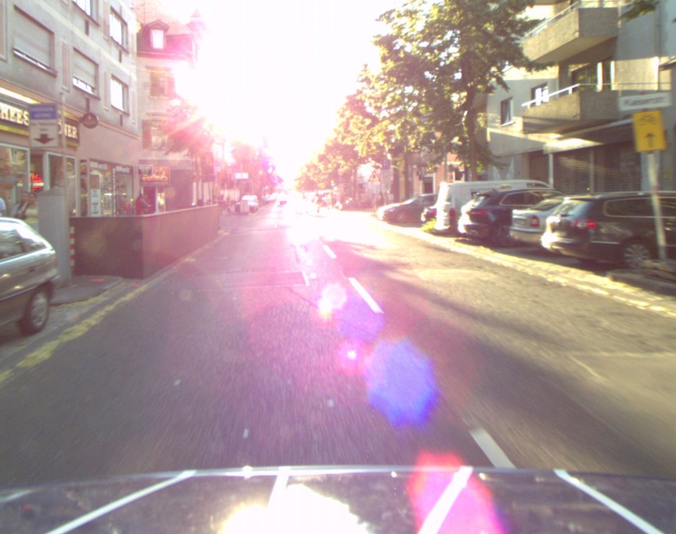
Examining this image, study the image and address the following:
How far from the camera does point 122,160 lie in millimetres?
22067

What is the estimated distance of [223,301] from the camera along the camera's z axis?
28.5 feet

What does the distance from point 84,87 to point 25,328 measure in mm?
15441

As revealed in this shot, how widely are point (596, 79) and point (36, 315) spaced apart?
993 inches

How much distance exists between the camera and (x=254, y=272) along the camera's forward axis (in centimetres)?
1162

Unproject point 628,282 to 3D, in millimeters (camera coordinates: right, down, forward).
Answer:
(4839, 195, 9761)

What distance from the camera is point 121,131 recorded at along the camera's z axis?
71.8 ft

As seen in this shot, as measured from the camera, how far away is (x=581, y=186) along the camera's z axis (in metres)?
22.6

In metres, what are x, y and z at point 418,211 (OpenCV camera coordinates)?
(4.00, -2.99, 28.32)

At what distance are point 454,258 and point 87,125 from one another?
12.6 m

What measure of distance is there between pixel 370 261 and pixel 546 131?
13.9 meters

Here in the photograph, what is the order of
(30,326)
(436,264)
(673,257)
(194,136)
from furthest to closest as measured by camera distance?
(194,136)
(436,264)
(673,257)
(30,326)

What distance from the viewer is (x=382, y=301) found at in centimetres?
843

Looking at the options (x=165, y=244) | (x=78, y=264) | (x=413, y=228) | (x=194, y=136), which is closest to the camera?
(x=78, y=264)

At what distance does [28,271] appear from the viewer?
576cm

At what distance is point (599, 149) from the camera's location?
2124 cm

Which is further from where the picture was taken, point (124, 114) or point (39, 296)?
point (124, 114)

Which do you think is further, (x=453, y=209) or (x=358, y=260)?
(x=453, y=209)

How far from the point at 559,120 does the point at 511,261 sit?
10.3 metres

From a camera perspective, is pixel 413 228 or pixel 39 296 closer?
pixel 39 296

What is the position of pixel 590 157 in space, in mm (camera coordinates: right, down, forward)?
(9796, -4405, 21865)

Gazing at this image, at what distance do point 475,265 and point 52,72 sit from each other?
1333 centimetres

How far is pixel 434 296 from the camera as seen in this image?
8.98 meters
